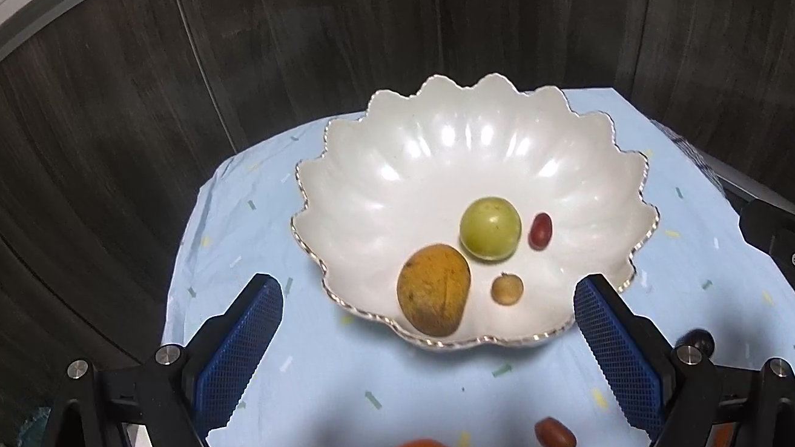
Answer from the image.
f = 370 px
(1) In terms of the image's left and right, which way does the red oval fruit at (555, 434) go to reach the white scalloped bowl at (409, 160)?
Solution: Left
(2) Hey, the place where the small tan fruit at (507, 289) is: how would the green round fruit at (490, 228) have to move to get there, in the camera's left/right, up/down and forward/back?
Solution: 10 mm to the right, then 41 mm down, then 18 mm back
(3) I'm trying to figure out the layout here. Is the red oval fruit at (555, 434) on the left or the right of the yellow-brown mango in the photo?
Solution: Right
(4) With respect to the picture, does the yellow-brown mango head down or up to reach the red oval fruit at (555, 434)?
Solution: Down
